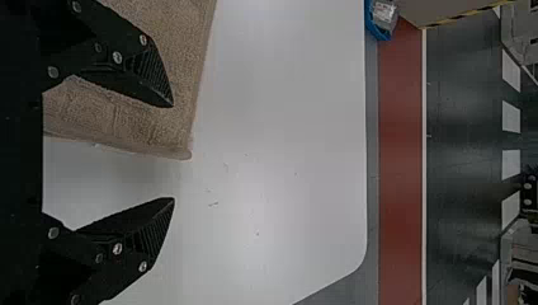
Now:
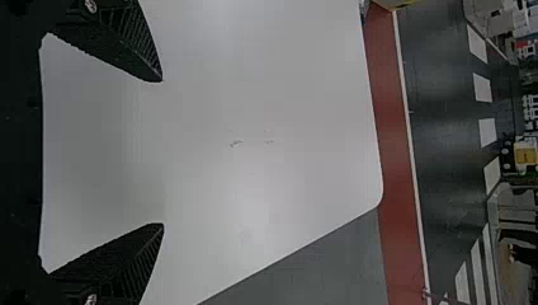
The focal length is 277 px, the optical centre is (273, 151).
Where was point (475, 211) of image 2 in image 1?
[486, 246]
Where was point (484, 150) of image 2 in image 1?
[504, 183]
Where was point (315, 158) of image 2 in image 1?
[279, 216]
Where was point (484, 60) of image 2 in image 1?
[516, 88]
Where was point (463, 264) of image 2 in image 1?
[466, 301]
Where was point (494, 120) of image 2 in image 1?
[519, 152]
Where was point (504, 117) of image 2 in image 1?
[530, 150]
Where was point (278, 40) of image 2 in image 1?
[247, 74]
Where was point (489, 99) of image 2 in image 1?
[516, 130]
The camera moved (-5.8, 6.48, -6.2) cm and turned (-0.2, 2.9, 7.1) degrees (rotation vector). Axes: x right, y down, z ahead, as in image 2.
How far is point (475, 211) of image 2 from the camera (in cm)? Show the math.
Same point in image 1: (486, 246)
Lens distortion: small
Corrected for the turn = (486, 246) rotated by (0.2, -2.9, -7.1) degrees = (474, 216)
Disparity in y = 216 − 211 = 5 px, too small to triangulate
Estimated depth ≈ 444.7 cm
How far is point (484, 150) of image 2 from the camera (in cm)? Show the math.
Same point in image 1: (504, 183)
Lens distortion: small
Corrected for the turn = (504, 183) rotated by (0.2, -2.9, -7.1) degrees = (483, 154)
Disparity in y = 154 − 150 = 4 px, too small to triangulate
Estimated depth ≈ 540.8 cm
